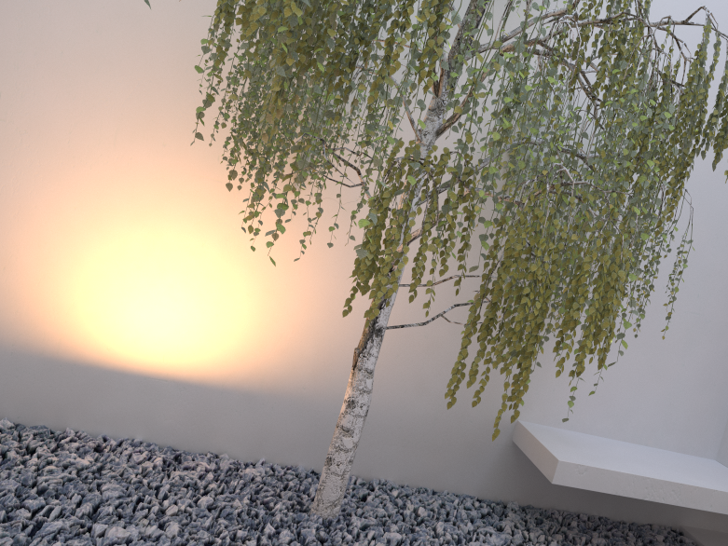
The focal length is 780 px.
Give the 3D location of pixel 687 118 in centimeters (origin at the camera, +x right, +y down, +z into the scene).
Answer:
(110, -55, 261)

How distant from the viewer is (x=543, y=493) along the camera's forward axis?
3.83 metres

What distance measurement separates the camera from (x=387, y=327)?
320 cm

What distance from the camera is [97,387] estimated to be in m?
3.66

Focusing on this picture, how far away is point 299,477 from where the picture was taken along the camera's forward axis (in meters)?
3.62

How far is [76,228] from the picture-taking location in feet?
11.9

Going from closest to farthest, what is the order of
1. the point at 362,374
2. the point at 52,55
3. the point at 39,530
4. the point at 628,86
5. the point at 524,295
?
the point at 524,295 < the point at 628,86 < the point at 39,530 < the point at 362,374 < the point at 52,55

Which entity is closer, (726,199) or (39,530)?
(39,530)

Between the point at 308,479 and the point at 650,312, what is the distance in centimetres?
181

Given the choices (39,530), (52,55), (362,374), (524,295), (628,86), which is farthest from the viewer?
(52,55)

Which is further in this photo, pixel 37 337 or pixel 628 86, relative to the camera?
pixel 37 337

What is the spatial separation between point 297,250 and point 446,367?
861mm

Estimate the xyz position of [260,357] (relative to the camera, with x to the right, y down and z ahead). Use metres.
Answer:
(-0.43, 0.38, 3.70)

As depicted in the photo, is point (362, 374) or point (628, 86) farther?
point (362, 374)

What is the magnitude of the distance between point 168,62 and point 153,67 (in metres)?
0.06

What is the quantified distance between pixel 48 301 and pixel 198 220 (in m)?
0.65

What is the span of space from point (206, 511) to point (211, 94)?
5.07ft

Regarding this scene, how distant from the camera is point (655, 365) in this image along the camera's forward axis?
3821mm

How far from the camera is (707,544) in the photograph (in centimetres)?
363

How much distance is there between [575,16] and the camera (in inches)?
94.9

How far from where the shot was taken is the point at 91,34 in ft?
11.7

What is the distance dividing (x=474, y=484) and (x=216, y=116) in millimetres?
2043

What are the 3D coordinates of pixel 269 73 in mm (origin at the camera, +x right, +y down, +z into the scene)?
(-314, -680, 2924)
